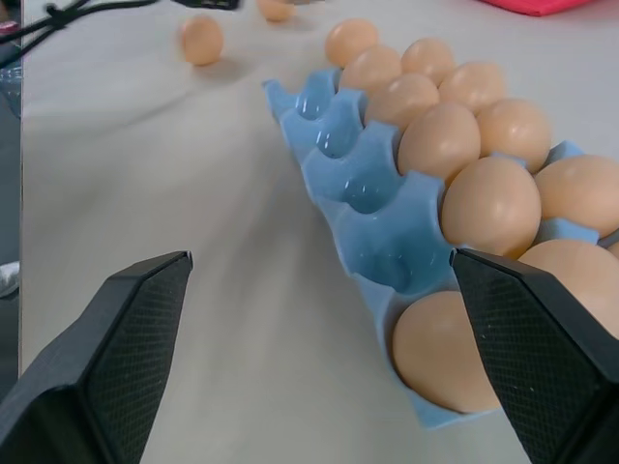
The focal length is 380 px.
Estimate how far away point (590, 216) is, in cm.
14.9
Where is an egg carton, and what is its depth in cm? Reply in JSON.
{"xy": [381, 213], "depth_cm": 16.8}
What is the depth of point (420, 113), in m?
0.190
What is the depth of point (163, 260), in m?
0.089
